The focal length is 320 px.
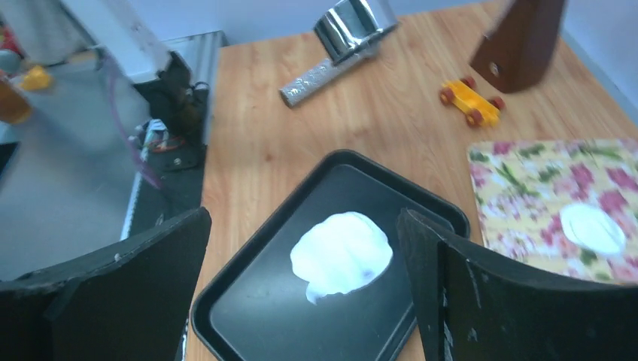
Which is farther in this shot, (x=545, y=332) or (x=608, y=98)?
(x=608, y=98)

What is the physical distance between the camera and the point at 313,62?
0.687 metres

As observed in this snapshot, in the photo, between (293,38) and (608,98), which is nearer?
(608,98)

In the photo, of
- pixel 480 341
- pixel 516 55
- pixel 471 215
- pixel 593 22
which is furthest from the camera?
pixel 593 22

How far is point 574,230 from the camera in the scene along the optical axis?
423mm

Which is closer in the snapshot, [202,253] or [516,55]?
[202,253]

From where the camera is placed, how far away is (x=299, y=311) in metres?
0.422

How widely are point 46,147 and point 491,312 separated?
2.717ft

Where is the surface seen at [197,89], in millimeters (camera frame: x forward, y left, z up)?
(678, 249, 189)

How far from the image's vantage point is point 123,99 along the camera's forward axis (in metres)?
0.698

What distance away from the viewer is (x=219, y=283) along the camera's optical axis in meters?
0.441

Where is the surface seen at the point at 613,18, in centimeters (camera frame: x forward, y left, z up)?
(54.9, -51.0, 27.4)

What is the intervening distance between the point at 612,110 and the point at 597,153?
0.336 ft

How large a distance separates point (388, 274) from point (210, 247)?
265mm

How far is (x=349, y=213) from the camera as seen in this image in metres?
0.486

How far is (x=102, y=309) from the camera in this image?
0.243 feet

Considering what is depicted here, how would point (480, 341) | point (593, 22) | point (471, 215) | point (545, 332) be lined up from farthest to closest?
point (593, 22) > point (471, 215) > point (480, 341) > point (545, 332)

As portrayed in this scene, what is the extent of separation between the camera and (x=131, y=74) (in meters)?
0.478

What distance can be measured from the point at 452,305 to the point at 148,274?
0.089m

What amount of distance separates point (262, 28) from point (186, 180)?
44.9 centimetres

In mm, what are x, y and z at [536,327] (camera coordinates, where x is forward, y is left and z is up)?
(58, -41, -27)

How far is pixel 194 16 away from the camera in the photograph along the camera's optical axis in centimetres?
75.3

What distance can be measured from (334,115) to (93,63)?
63.8cm
